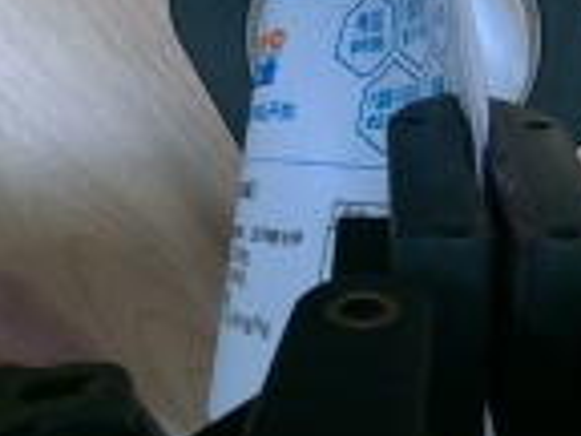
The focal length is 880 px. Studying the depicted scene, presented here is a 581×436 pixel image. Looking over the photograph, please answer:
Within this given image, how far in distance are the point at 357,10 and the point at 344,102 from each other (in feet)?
0.05

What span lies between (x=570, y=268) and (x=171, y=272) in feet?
0.63

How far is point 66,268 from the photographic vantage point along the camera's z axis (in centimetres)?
26.4

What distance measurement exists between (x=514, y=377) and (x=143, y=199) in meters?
0.19

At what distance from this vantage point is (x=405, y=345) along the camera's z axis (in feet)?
0.23

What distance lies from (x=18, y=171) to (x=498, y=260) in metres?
0.20

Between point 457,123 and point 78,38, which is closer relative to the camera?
point 457,123

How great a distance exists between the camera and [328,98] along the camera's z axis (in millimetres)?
135

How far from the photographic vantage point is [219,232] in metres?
0.26

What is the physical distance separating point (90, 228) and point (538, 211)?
198mm

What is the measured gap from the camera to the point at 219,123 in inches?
10.01

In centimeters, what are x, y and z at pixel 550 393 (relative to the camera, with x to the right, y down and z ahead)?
(2.4, 1.6, 8.1)

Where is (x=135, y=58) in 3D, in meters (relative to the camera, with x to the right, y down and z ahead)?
(-0.044, -0.046, 0.255)

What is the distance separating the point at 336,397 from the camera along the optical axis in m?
0.07

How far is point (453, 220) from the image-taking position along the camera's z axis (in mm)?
82

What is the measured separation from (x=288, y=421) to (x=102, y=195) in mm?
206

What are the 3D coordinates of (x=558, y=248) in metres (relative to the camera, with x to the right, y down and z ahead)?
(0.024, 0.003, 0.076)

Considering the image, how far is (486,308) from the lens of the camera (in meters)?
0.08

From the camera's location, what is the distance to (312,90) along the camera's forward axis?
137 mm
